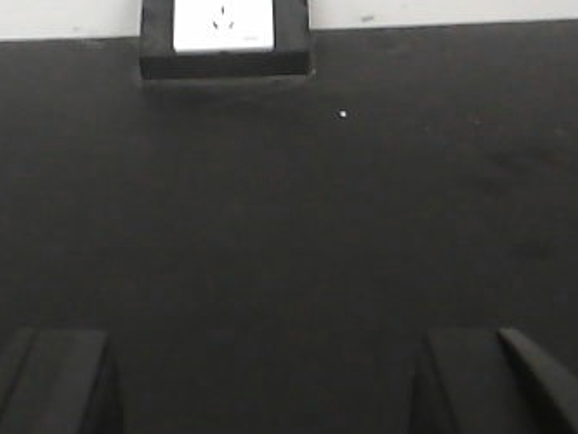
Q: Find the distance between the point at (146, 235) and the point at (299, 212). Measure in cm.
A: 10.4 cm
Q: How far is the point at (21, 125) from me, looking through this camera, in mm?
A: 681 mm
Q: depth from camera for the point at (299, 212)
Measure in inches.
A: 23.0 in
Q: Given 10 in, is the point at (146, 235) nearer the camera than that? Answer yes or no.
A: no
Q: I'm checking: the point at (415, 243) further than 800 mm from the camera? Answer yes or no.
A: no
